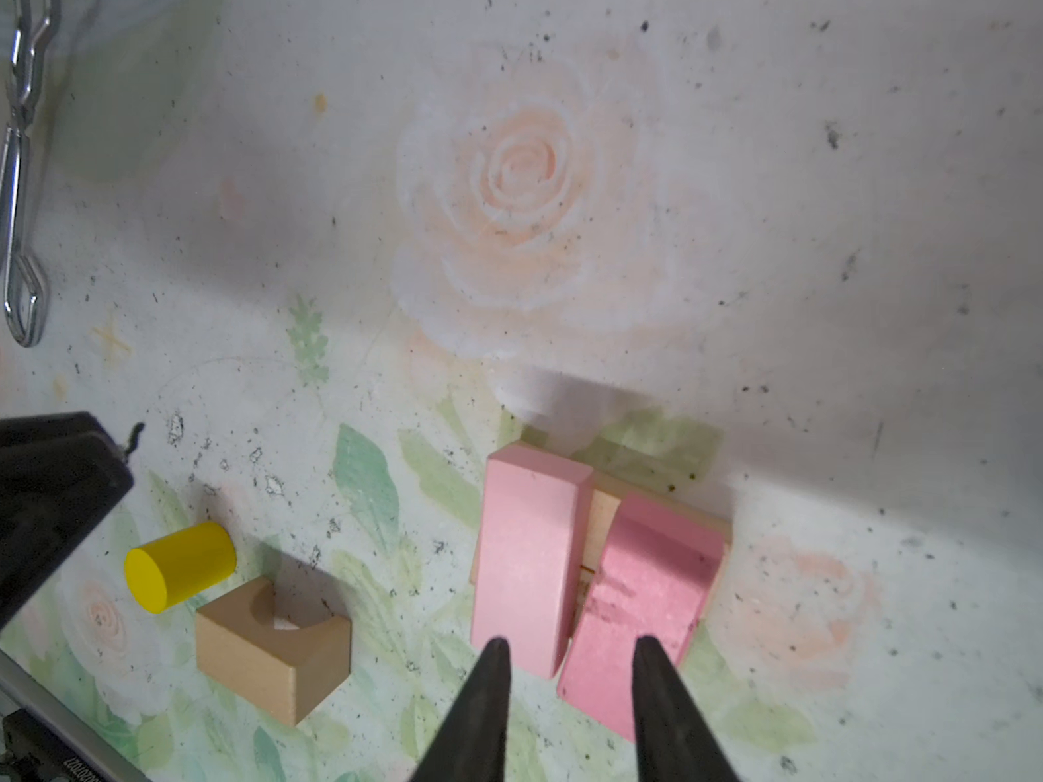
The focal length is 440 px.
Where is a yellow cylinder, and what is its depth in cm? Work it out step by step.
Pixel: (184, 562)
Edge pixels: (166, 536), (195, 594)
Size in pixels = √((195 - 166)² + (594 - 536)²) = 65 px
Real size ≈ 2.8 cm
Distance = focal length · real size / size in pixels = 440 · 2.8 / 65 = 19.0 cm
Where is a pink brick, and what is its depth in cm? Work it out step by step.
Pixel: (537, 499)
Edge pixels: (478, 552), (578, 566)
Size in pixels = √((578 - 478)² + (566 - 552)²) = 101 px
Real size ≈ 3.1 cm
Distance = focal length · real size / size in pixels = 440 · 3.1 / 101 = 13.5 cm
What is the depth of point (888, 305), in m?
0.113
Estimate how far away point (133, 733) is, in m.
0.295
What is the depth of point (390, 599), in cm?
19.1
